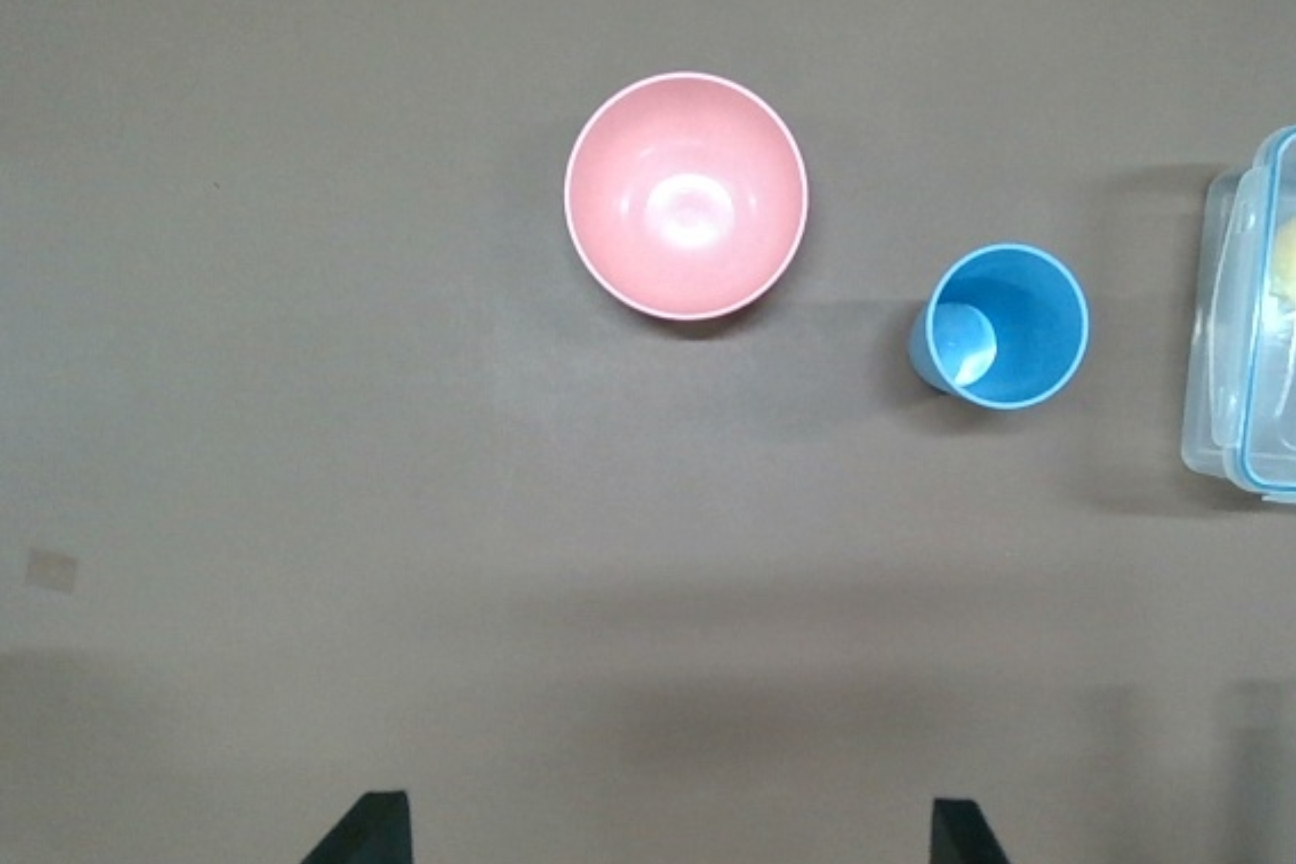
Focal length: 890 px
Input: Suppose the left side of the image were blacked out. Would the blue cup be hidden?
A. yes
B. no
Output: B. no
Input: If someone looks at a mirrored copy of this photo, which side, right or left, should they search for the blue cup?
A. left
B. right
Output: A. left
